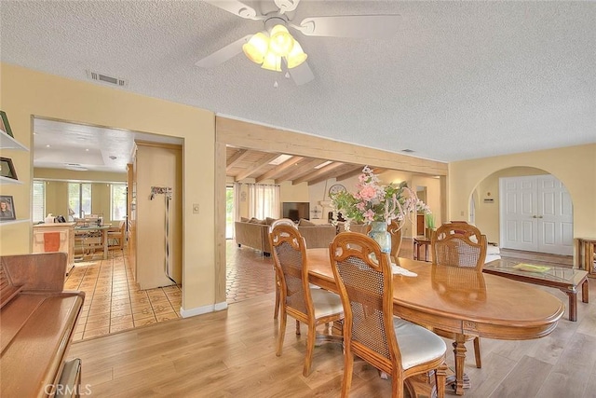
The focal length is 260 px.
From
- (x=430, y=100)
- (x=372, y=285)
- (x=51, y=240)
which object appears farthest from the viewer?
(x=51, y=240)

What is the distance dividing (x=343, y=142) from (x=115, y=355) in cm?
401

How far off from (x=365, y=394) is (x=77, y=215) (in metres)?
9.84

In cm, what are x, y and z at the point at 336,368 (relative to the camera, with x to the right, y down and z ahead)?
(29, 128, 194)

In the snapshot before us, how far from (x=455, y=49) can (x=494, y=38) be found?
22cm

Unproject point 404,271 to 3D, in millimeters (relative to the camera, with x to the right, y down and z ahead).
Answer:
(781, 532, 1891)

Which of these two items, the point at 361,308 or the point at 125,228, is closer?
the point at 361,308

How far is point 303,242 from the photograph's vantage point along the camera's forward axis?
1.81 metres

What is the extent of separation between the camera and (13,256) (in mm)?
1276

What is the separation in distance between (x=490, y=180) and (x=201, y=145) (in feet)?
25.8

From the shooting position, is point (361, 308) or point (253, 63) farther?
point (253, 63)

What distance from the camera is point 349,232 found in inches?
52.5

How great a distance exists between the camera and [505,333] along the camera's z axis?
112 cm

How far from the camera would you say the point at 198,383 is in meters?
1.78

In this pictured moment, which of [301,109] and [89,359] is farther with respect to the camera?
[301,109]

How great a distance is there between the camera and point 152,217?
380 centimetres

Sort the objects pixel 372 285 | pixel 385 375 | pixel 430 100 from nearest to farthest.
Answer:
1. pixel 372 285
2. pixel 385 375
3. pixel 430 100

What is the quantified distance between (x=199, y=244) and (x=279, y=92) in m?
1.88

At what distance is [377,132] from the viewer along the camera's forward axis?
13.1 ft

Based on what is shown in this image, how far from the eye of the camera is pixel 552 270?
3.24m

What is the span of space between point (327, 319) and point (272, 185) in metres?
8.14

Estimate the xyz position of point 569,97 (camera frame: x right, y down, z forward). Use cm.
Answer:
(276, -103, 263)

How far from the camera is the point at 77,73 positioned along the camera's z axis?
217cm
